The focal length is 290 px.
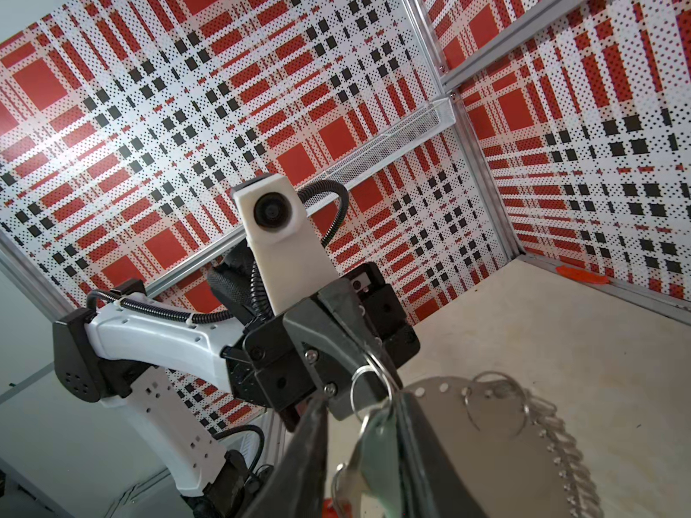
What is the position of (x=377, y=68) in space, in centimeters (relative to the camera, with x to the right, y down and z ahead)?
(7.8, -42.5, 68.1)

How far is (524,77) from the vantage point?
1.622 ft

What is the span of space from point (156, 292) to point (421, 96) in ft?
2.56

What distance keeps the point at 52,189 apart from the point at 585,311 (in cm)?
110.6

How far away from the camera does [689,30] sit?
11.13 inches

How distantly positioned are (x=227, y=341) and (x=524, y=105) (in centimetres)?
62.2

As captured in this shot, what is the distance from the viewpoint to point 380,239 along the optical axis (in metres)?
0.77

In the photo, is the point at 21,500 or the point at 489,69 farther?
the point at 21,500

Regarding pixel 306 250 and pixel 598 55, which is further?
pixel 598 55

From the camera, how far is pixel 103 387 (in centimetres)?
37.3

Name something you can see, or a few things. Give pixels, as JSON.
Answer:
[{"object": "keys", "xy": [374, 448]}]

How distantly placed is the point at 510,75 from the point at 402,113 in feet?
0.83

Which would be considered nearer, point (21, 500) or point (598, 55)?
point (598, 55)

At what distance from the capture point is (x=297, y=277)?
0.630 feet

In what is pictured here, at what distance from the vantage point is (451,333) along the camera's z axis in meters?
0.66

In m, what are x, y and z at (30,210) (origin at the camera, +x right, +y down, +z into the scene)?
(-0.686, -0.100, 0.675)

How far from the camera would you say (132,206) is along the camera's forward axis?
693mm

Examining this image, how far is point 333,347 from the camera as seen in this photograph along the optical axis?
0.14 metres
